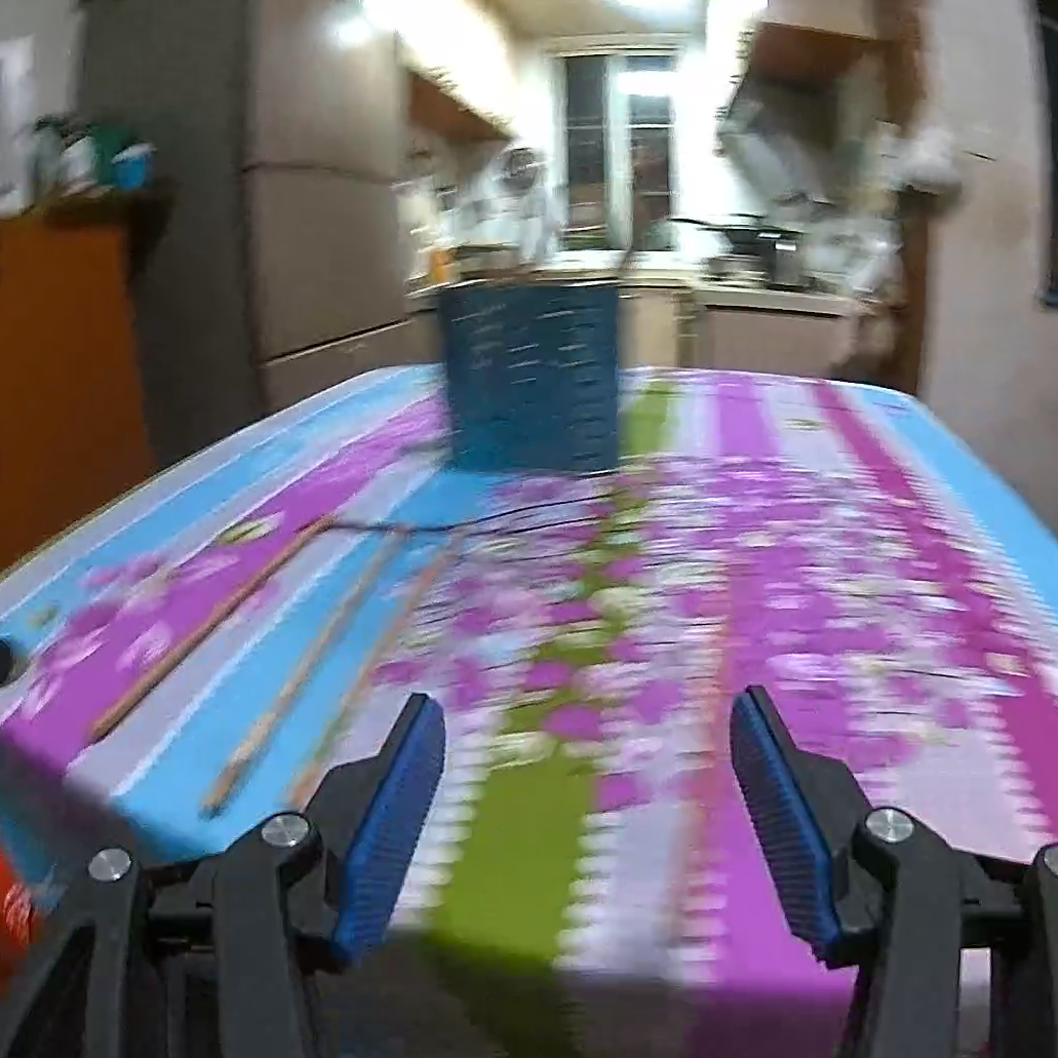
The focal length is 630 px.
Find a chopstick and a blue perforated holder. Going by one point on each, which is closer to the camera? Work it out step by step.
Chopstick: pixel (239, 762), depth ~ 19.9 cm
Blue perforated holder: pixel (531, 355), depth ~ 42.2 cm
Compare the depths: 19.9 < 42.2
Answer: chopstick
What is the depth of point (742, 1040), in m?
0.133
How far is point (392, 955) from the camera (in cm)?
15.0
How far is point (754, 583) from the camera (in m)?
0.320
